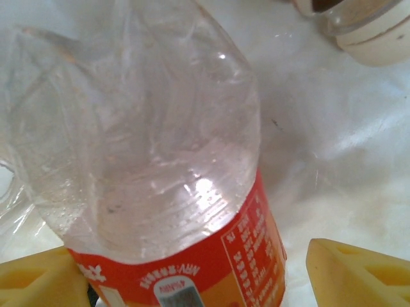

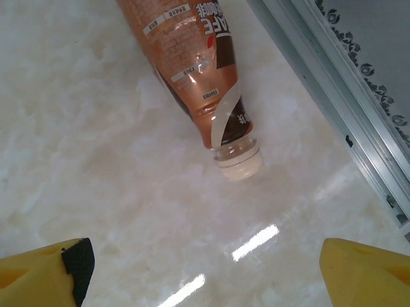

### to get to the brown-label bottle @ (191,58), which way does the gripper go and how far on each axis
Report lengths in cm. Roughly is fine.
left by 1 / up by 6 / forward by 9

